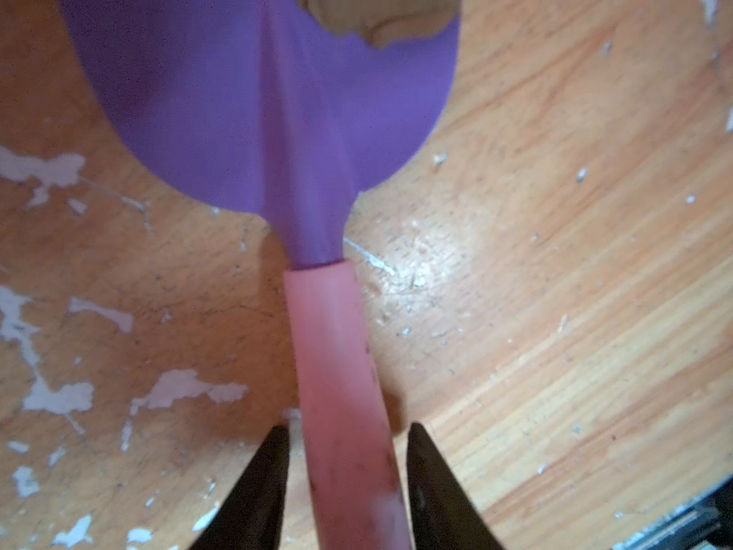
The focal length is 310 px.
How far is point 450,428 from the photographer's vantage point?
0.107 m

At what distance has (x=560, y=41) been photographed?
75 mm

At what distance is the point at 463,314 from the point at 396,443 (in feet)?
0.152

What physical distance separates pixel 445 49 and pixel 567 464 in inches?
5.57

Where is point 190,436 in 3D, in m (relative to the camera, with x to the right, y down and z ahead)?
(-0.051, 0.043, 0.086)

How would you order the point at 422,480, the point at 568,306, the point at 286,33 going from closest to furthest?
the point at 286,33
the point at 422,480
the point at 568,306

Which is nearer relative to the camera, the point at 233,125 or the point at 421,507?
the point at 233,125

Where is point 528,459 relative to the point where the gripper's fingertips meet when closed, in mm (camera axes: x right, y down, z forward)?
(67, 15, 24)

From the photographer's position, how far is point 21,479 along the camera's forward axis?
0.079 metres

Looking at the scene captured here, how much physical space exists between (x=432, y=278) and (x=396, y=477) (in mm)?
47

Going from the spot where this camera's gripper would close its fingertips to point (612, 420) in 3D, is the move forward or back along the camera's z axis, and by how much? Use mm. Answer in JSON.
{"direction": "forward", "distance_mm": 27}

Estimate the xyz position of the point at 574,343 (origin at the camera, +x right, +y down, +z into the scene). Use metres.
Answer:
(0.067, 0.021, 0.107)

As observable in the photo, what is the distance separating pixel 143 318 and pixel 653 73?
0.142 meters

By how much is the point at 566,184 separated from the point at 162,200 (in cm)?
10.3

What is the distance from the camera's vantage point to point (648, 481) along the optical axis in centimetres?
14.1

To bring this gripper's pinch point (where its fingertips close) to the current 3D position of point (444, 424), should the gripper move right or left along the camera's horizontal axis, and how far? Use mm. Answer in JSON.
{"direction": "right", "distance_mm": 33}

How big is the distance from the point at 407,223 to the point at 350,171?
20mm

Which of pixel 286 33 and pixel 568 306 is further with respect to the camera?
pixel 568 306

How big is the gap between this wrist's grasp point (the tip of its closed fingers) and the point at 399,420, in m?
0.019

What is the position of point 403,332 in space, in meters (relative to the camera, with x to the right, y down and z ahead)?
(0.010, 0.015, 0.091)

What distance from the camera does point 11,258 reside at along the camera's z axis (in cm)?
6.2

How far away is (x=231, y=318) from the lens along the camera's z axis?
0.256ft

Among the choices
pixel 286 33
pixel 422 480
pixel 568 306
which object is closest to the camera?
pixel 286 33

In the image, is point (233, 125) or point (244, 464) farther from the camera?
point (244, 464)

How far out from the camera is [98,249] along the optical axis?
0.066 meters

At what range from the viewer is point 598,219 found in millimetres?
94

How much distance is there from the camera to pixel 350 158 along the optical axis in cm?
7.0
